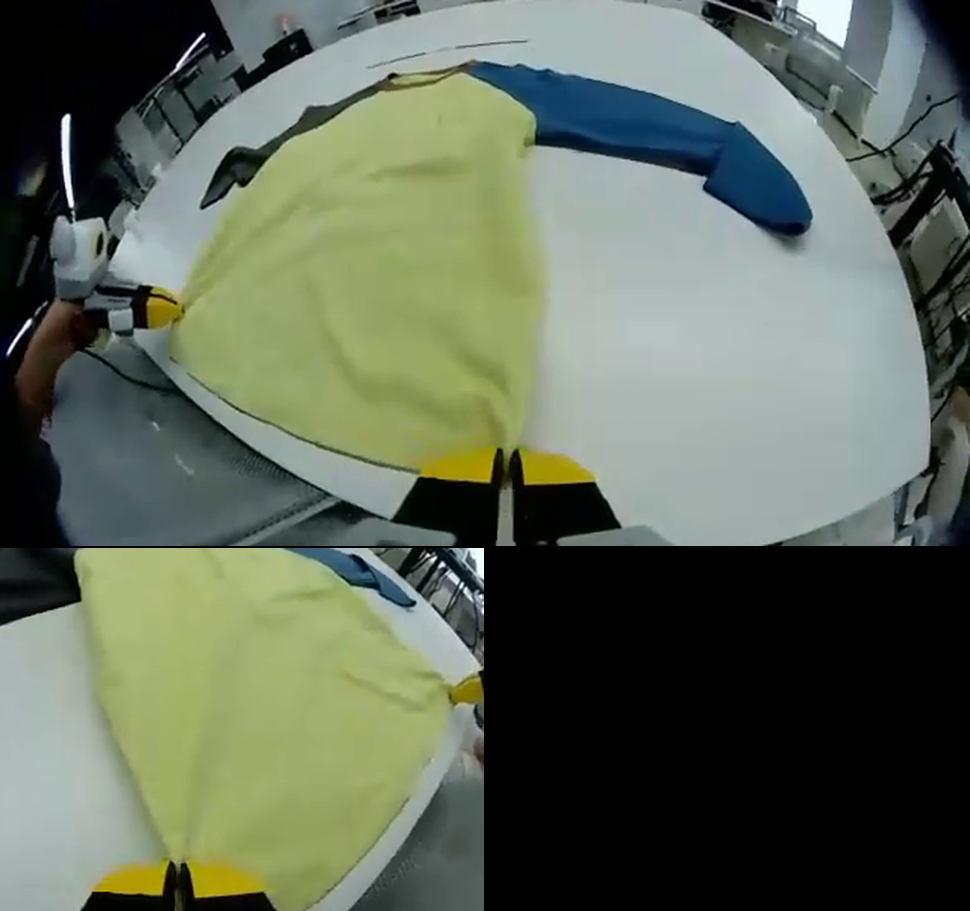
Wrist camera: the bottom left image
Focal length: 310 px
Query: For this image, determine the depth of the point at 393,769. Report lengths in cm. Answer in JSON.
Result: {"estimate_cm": 20.8}
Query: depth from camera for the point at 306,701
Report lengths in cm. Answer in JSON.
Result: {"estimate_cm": 20.7}
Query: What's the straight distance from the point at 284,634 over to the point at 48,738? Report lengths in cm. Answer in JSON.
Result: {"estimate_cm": 18.7}
